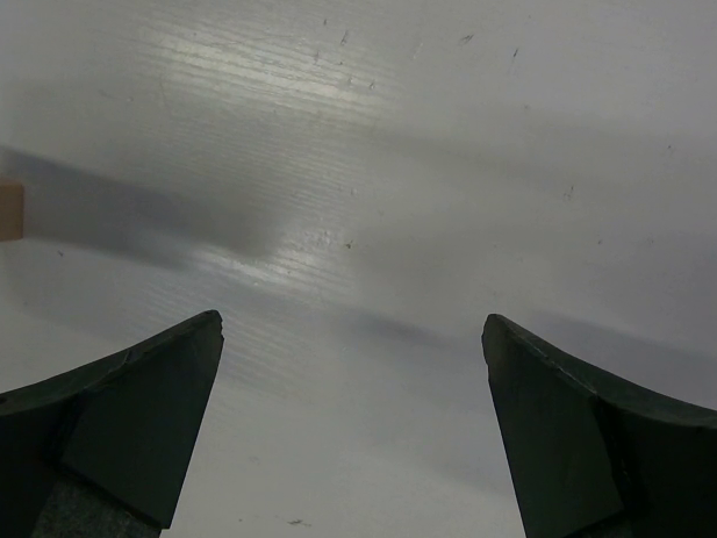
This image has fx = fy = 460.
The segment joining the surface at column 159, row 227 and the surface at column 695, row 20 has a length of 242 mm.
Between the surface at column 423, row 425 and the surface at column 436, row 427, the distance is 6 mm.
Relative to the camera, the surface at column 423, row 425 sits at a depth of 218 mm.
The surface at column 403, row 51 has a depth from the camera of 186 mm.
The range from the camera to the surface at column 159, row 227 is 231 mm.
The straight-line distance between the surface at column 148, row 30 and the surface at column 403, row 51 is 121 mm.
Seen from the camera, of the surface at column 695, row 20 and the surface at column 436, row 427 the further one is the surface at column 436, row 427.
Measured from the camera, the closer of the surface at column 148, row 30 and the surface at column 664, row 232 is the surface at column 664, row 232.
